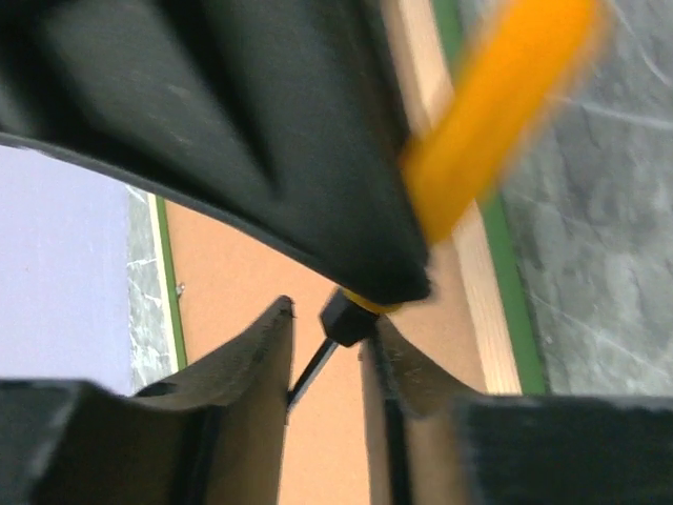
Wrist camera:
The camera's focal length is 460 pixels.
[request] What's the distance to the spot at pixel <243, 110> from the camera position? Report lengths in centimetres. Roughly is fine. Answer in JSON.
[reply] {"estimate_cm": 8}
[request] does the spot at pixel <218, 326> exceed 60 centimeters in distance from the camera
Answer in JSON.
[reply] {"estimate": false}
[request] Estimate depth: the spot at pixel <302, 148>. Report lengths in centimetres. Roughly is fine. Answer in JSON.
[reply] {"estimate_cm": 8}
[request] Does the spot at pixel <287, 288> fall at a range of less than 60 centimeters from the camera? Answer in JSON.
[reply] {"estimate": true}
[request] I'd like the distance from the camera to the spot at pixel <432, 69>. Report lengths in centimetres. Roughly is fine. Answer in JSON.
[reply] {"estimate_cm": 20}
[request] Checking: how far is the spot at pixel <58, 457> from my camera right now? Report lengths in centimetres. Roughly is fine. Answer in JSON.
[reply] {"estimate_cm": 3}
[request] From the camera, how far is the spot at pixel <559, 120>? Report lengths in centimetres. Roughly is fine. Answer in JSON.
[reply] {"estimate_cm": 18}
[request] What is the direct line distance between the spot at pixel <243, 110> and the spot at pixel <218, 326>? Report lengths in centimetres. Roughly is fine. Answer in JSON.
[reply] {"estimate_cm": 31}
